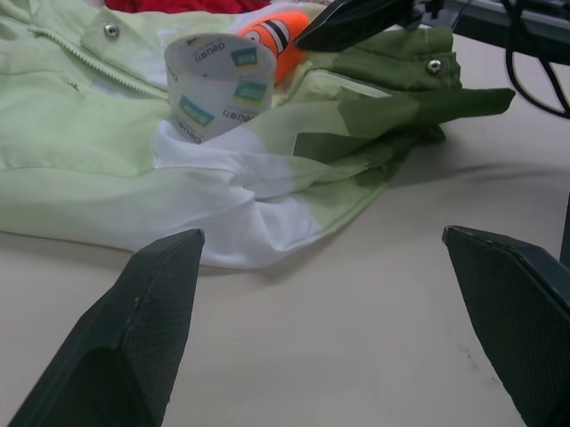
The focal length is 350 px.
depth of the spot at x=68, y=20
(in m) about 0.316 m
Depth reading at the spot at x=124, y=230? (in m) about 0.182 m
For the spot at x=240, y=188 and the spot at x=364, y=36, which is farther from the camera? the spot at x=364, y=36
